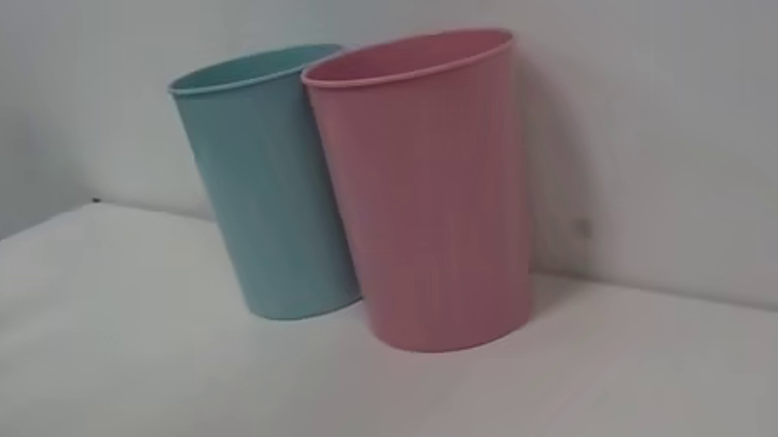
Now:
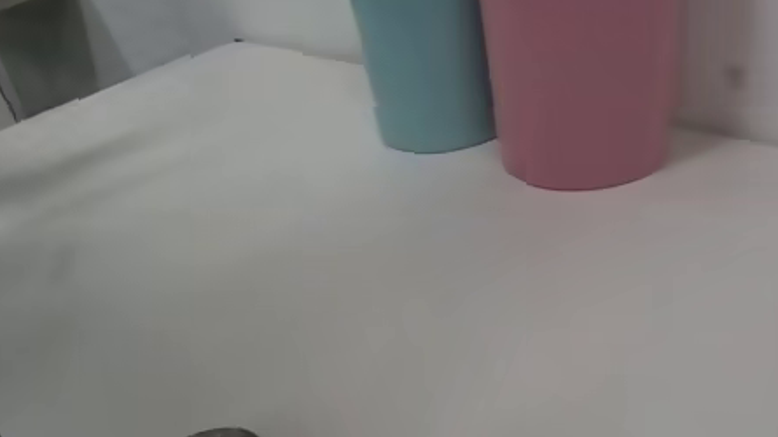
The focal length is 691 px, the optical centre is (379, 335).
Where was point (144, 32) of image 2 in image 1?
out of view
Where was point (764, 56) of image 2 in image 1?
[605, 209]
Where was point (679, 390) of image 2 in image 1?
out of view
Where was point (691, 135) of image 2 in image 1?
[550, 282]
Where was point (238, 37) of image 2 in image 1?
[96, 197]
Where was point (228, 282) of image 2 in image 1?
out of view
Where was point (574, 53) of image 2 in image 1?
[426, 226]
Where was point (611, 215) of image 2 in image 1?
[484, 379]
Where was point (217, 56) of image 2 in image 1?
[74, 219]
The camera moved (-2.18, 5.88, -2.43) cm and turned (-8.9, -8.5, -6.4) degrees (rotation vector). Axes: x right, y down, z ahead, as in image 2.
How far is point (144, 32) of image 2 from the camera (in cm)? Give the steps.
Match in image 1: out of view, so can't triangulate
Depth by eye ≈ 148.2 cm
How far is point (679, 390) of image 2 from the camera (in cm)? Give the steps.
Match in image 1: out of view, so can't triangulate
Depth by eye ≈ 37.4 cm
